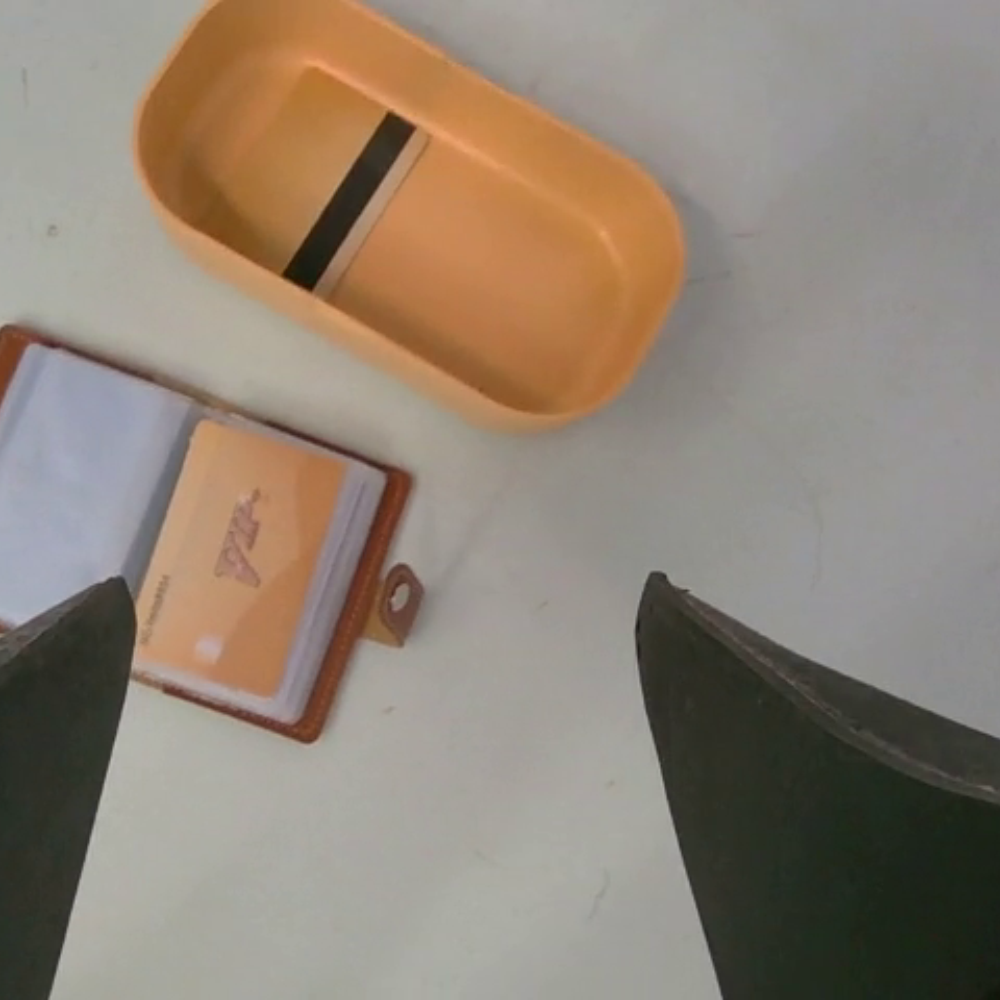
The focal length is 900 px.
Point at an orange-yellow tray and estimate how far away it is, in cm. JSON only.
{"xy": [367, 186], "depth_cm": 33.9}
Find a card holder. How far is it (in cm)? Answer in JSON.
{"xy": [140, 453], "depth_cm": 31.3}
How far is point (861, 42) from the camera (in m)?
0.372
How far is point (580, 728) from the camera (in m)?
0.330
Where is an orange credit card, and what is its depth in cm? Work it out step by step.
Location: (257, 490)
Edge pixels: (199, 676), (273, 438)
Apparent span = √((273 - 199)² + (676 - 438)²) = 249 px
True span ≈ 8.5 cm
Distance from the camera = focal length × true span / apparent span = 900 × 8.5 / 249 = 30.7 cm
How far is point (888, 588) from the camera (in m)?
0.347
